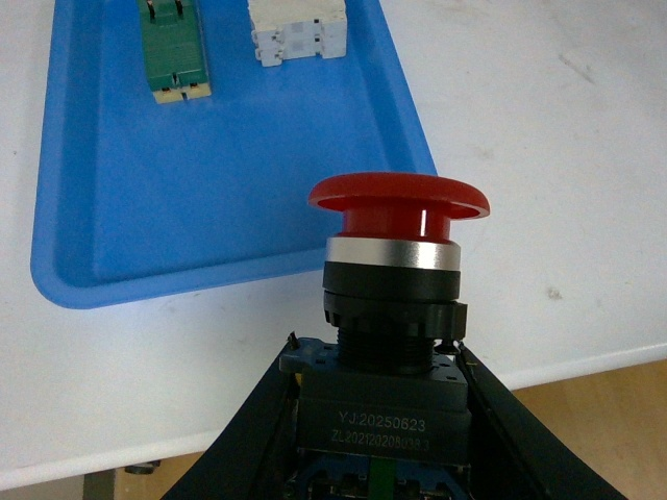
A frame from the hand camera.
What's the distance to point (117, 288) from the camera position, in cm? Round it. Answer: About 25 cm.
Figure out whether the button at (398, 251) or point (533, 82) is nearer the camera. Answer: The button at (398, 251).
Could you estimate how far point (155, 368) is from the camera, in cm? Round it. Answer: About 26 cm.
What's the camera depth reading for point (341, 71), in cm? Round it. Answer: About 35 cm.
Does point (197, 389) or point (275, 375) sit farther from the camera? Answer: Point (197, 389).
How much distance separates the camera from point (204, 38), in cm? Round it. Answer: About 36 cm.
